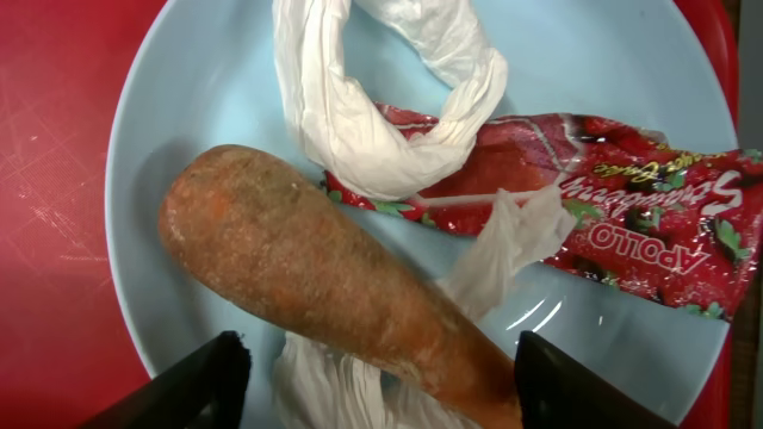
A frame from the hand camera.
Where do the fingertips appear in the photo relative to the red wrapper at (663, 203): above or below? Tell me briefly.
The fingertips appear below the red wrapper at (663, 203) in the photo.

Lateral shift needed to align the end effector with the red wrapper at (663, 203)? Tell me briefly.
Best guess: 8.3cm to the right.

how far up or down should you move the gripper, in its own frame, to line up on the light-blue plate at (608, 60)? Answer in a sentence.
The light-blue plate at (608, 60) is 6.2cm up.

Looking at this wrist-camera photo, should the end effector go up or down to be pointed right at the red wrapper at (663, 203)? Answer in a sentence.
It's up.

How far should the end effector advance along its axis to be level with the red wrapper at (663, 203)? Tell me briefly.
Still 3.1cm.

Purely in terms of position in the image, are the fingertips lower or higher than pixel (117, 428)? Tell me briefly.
In the image, the fingertips appear higher than pixel (117, 428).

